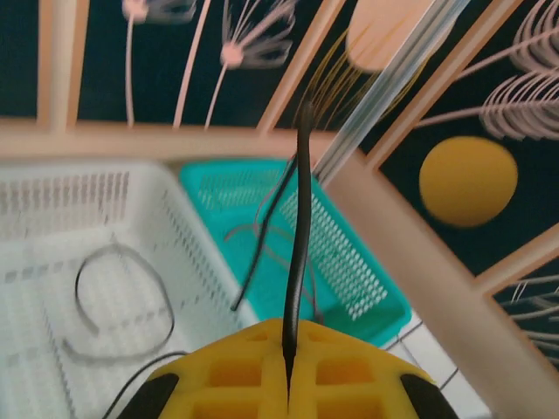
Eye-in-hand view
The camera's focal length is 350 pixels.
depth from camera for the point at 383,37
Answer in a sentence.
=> Looking through the camera, the point at 383,37 is about 640 mm away.
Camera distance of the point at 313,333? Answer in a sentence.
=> In this image, the depth of the point at 313,333 is roughly 82 mm.
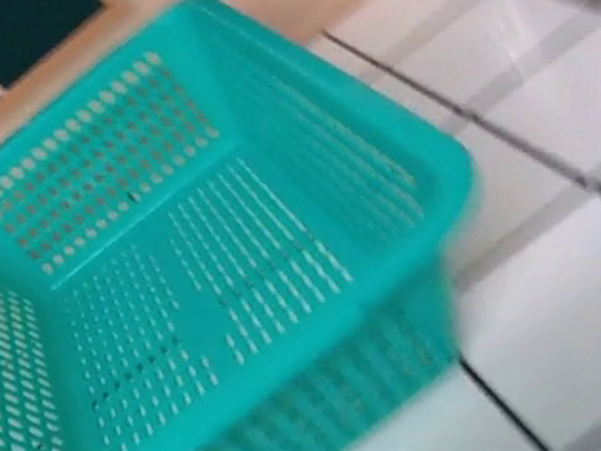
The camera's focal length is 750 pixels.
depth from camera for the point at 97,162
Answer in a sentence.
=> Looking through the camera, the point at 97,162 is about 528 mm away.
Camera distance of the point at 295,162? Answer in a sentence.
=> In this image, the depth of the point at 295,162 is roughly 446 mm.
